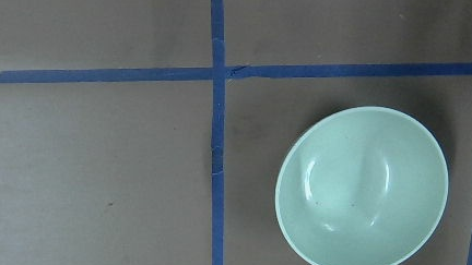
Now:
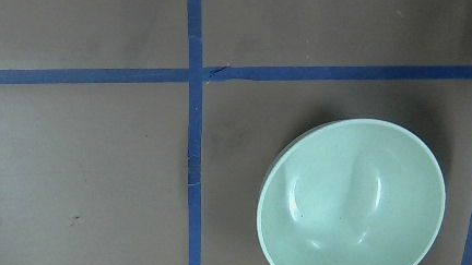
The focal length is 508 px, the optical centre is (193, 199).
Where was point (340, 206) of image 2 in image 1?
[352, 194]
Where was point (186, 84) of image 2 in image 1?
[210, 82]
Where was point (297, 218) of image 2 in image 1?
[313, 204]
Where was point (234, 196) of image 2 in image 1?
[254, 185]
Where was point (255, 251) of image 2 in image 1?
[274, 235]
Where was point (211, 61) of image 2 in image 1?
[232, 61]
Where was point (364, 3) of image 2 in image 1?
[369, 8]
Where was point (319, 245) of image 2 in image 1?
[333, 229]
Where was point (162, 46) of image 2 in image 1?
[188, 48]
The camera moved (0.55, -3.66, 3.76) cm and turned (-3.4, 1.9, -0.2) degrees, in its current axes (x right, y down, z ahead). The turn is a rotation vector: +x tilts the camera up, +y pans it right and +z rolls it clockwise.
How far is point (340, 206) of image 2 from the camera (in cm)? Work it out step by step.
In image 1: (352, 194)
Lens distortion: small
Corrected for the turn = (352, 194) rotated by (3.4, -1.9, 0.2) degrees = (334, 165)
Shift in y = 165 - 206 = -41 px
Pixels from centre = 165 - 199 = -34 px
Depth = (focal length * move down - pixels from centre * move ahead) / shift = (508 * (-3.66) - (-34) * 3.76) / (-41) = (-1859.28 - (-127.84)) / (-41) = -1731.44 / (-41) = 42.2 cm
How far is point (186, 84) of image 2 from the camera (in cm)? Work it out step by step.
In image 1: (210, 82)
Lens distortion: small
Corrected for the turn = (210, 82) rotated by (3.4, -1.9, 0.2) degrees = (194, 50)
Shift in y = 50 - 84 = -34 px
Pixels from centre = 50 - 199 = -149 px
Depth = (focal length * move down - pixels from centre * move ahead) / shift = (508 * (-3.66) - (-149) * 3.76) / (-34) = (-1859.28 - (-560.24)) / (-34) = -1299.04 / (-34) = 38.2 cm
